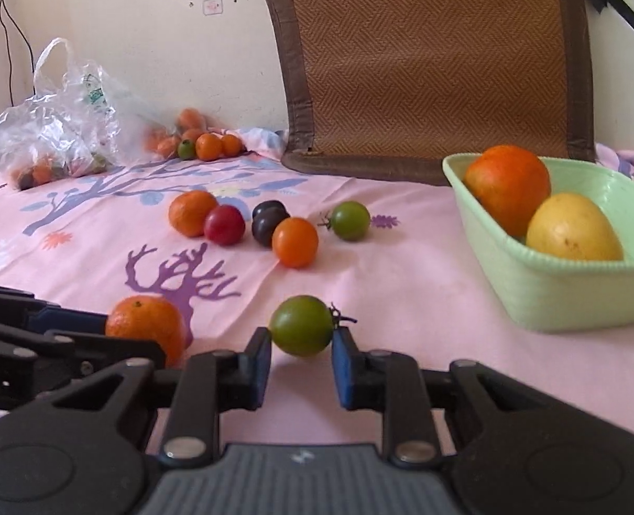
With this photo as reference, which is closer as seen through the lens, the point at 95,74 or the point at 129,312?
the point at 129,312

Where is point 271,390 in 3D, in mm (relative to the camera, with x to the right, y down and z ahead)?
(-20, 60, 168)

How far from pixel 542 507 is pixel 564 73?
1.493ft

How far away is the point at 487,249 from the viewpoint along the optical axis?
0.20m

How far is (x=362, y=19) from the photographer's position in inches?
15.88

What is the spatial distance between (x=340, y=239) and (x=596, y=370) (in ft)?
0.63

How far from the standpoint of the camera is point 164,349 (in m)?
0.16

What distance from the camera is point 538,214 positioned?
19.2 centimetres

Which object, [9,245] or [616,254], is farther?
[9,245]

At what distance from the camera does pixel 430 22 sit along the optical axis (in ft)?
1.23

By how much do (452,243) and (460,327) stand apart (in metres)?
0.09

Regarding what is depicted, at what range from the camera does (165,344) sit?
0.542 feet

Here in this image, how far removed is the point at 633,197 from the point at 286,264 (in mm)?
284

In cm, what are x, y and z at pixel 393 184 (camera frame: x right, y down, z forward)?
(7.5, -7.2, 37.6)

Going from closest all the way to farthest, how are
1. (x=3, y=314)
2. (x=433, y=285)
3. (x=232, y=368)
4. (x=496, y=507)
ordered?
(x=496, y=507)
(x=232, y=368)
(x=3, y=314)
(x=433, y=285)

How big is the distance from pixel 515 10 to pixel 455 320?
0.36 metres

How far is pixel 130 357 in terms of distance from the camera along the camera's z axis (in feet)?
0.45

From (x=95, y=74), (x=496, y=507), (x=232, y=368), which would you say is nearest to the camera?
(x=496, y=507)

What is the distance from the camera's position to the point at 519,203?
226 mm

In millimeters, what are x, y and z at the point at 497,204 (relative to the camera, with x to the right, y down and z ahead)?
(116, -33, 231)

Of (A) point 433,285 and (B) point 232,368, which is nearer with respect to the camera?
(B) point 232,368

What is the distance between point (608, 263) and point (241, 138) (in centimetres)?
48.4

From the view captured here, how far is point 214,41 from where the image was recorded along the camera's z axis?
1.618ft
